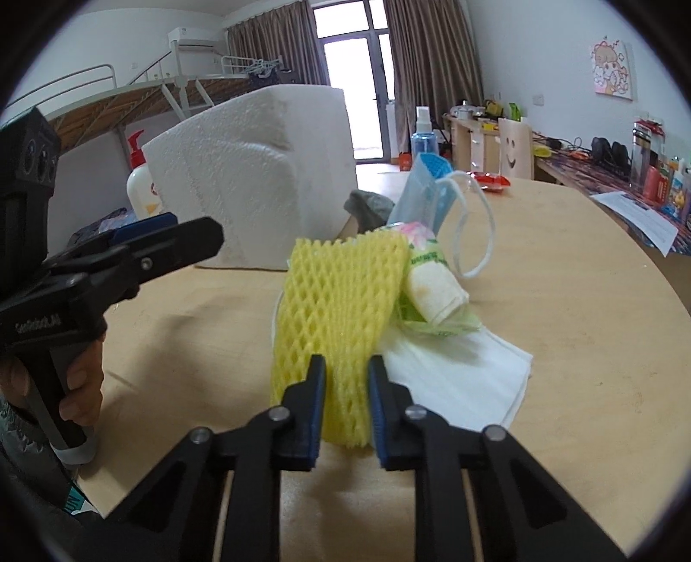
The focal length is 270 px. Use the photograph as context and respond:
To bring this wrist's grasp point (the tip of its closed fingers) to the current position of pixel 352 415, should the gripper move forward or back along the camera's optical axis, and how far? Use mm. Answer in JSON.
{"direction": "back", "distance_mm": 22}

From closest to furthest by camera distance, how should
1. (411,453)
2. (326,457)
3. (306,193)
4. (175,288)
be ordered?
1. (411,453)
2. (326,457)
3. (306,193)
4. (175,288)

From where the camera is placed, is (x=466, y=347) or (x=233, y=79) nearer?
(x=466, y=347)

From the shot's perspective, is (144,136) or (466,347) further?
(144,136)

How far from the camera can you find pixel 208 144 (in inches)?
6.69

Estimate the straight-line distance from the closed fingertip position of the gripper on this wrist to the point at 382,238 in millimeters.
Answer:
69

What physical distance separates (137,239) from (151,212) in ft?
1.04

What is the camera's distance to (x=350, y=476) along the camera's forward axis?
105mm

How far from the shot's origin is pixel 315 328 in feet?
0.41

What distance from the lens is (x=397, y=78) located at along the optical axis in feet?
8.18

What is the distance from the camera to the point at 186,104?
128.3cm

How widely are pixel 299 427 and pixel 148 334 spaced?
22.1cm

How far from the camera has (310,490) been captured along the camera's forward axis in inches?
3.95

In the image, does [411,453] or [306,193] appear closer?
[411,453]

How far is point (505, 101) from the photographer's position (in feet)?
5.63

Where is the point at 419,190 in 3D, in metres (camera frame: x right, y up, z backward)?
(0.043, 0.060, -0.143)

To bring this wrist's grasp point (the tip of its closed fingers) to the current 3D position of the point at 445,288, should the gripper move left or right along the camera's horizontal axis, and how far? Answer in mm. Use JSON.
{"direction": "right", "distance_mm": 49}

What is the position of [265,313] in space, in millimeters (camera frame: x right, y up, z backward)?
(-64, -15, -204)

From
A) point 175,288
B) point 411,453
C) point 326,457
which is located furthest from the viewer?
point 175,288

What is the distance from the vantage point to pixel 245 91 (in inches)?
102.46

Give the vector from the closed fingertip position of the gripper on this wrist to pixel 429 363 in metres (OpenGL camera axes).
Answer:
(0.042, 0.001, 0.000)

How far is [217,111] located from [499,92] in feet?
9.98

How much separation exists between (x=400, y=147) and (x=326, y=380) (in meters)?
3.68

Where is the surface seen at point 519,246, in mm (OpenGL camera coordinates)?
(180, 50, -229)

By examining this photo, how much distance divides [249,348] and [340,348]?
91 mm

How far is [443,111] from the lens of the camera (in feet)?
8.61

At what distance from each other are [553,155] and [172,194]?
1.05 meters
